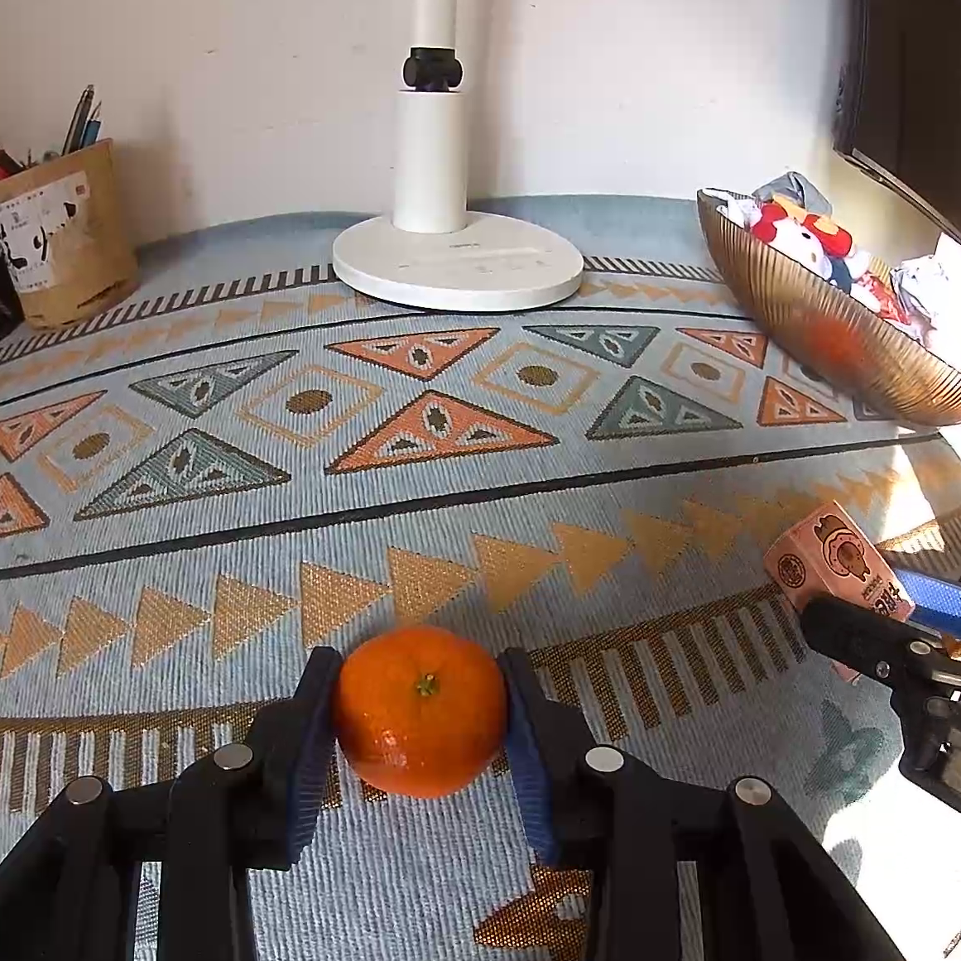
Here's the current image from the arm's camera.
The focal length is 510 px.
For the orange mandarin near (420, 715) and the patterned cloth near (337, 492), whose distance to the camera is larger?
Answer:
The patterned cloth
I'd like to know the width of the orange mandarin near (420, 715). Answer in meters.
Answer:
Approximately 0.034m
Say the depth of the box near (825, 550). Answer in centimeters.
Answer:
Approximately 12.8cm
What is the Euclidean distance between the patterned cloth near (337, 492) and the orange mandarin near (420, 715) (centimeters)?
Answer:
Approximately 9.5cm
